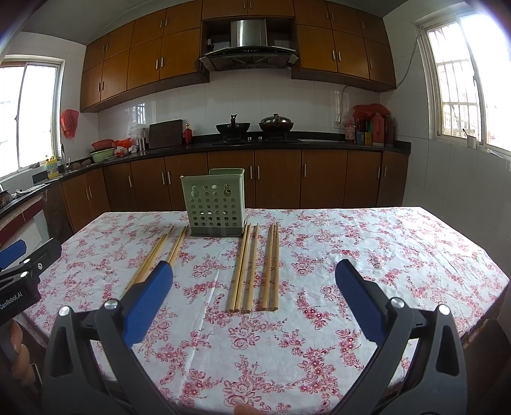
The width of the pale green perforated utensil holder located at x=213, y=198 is 0.129 meters.
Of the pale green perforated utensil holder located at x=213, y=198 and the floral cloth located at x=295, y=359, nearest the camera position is the floral cloth.
